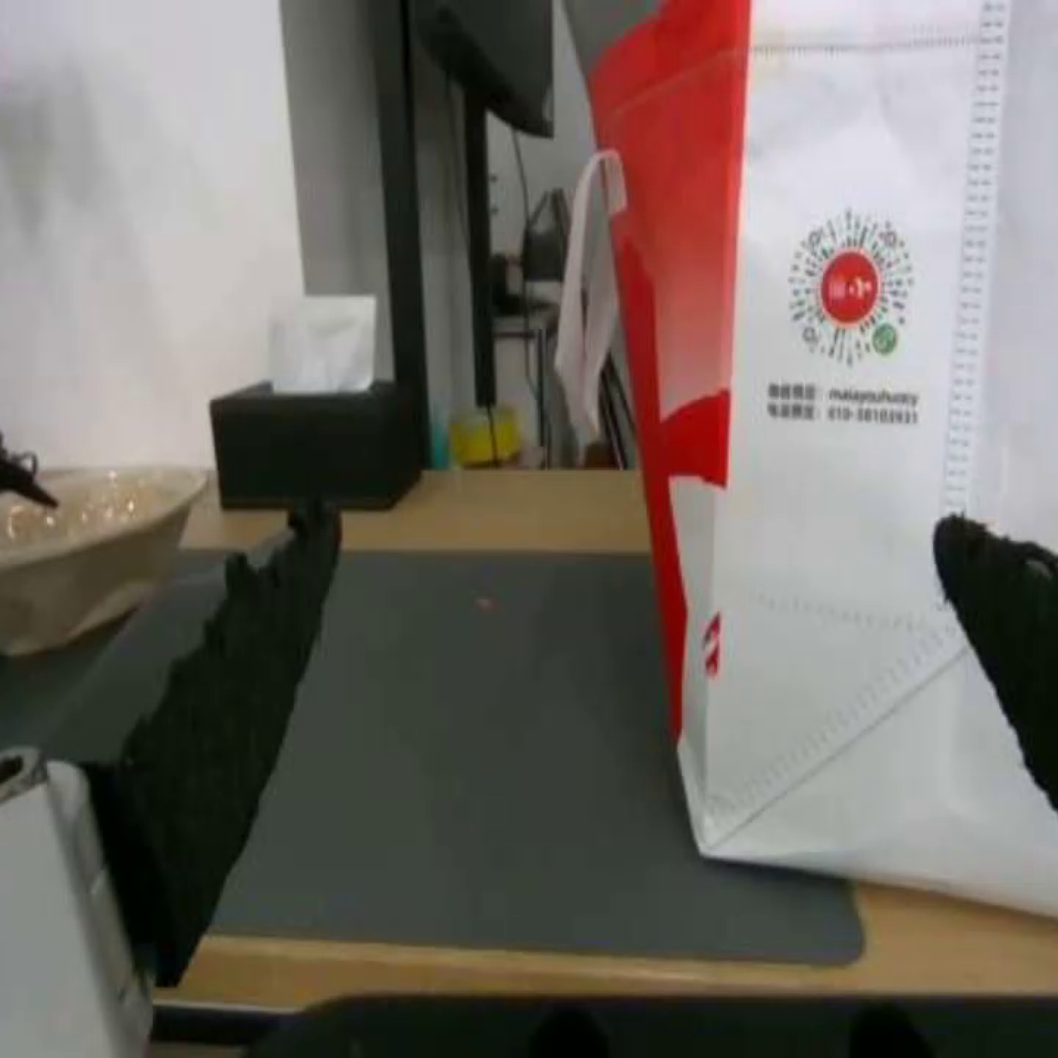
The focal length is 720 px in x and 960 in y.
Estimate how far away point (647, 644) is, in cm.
52.0
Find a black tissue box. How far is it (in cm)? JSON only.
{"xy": [343, 450], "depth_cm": 78.5}
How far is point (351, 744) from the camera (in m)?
0.427
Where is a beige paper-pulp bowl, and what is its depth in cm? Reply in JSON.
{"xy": [25, 575], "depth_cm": 47.0}
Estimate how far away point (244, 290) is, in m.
0.926
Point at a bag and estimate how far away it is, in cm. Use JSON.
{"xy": [936, 276], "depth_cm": 27.5}
